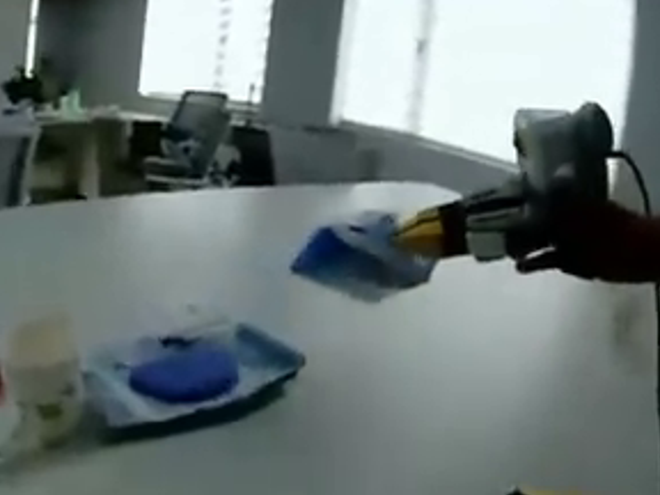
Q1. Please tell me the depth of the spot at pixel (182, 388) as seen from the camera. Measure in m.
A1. 0.413 m

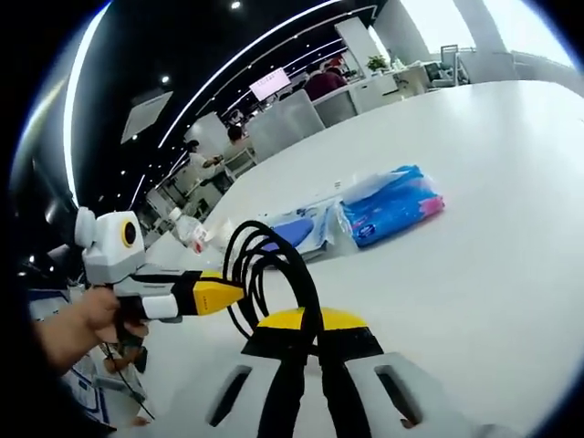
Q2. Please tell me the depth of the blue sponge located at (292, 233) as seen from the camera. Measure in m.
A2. 0.349 m

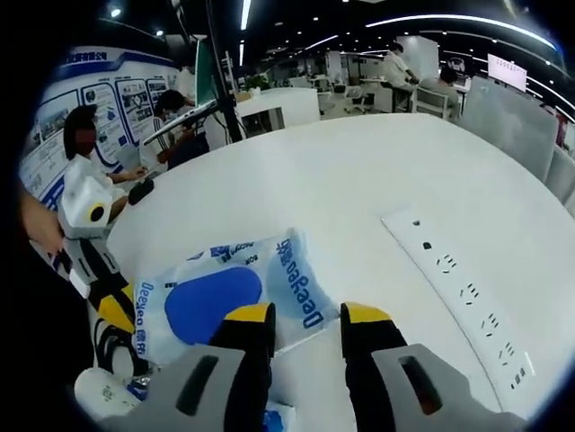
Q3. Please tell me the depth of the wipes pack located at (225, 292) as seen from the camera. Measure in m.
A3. 0.164 m

